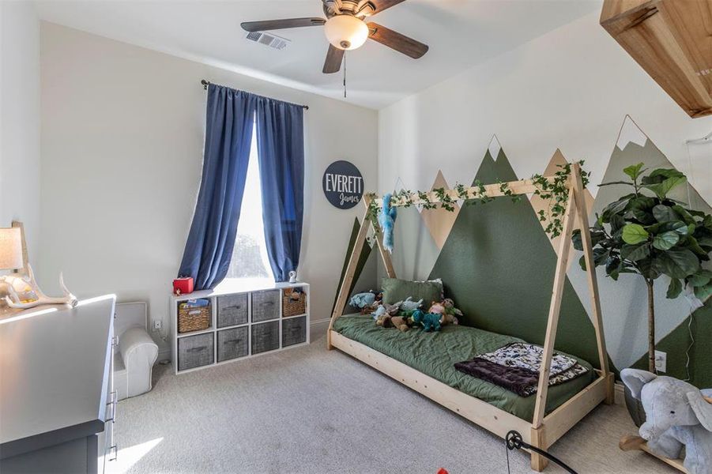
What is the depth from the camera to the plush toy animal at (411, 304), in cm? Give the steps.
Edge pixels: (400, 304), (423, 304)
Real span across the line of sight ≈ 23.1 cm
Apparent span = 423 - 400 = 23 px
Focal length ≈ 340 px
Distance = focal length * real span / apparent span = 340 * 23.1 / 23 = 341.5 cm
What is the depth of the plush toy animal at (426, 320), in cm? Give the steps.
Edge pixels: (410, 317), (441, 324)
Real span across the line of sight ≈ 29.4 cm
Apparent span = sqrt((441 - 410)^2 + (324 - 317)^2) = 32 px
Distance = focal length * real span / apparent span = 340 * 29.4 / 32 = 312.4 cm
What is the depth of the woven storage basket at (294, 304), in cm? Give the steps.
Edge pixels: (294, 287), (294, 316)
Real span across the line of sight ≈ 30.5 cm
Apparent span = 316 - 287 = 29 px
Distance = focal length * real span / apparent span = 340 * 30.5 / 29 = 357.6 cm
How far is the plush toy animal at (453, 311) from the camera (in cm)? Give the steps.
Edge pixels: (443, 300), (459, 322)
Real span across the line of sight ≈ 28.3 cm
Apparent span = sqrt((459 - 443)^2 + (322 - 300)^2) = 27 px
Distance = focal length * real span / apparent span = 340 * 28.3 / 27 = 356.4 cm
